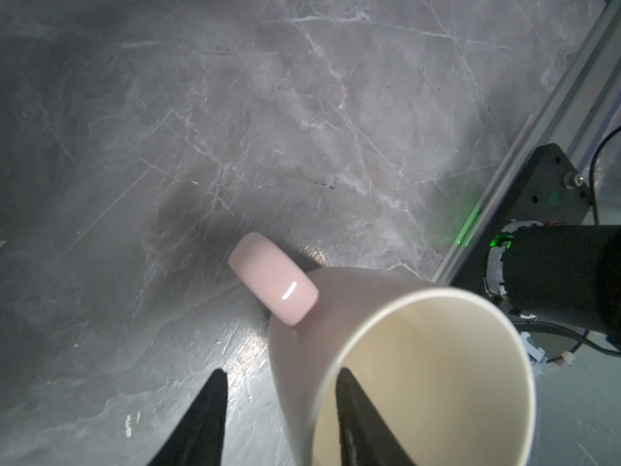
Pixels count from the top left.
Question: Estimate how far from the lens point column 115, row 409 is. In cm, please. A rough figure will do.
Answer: approximately 13 centimeters

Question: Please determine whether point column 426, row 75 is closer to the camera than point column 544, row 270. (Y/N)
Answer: N

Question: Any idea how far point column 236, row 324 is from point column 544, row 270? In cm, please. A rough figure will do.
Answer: approximately 19 centimeters

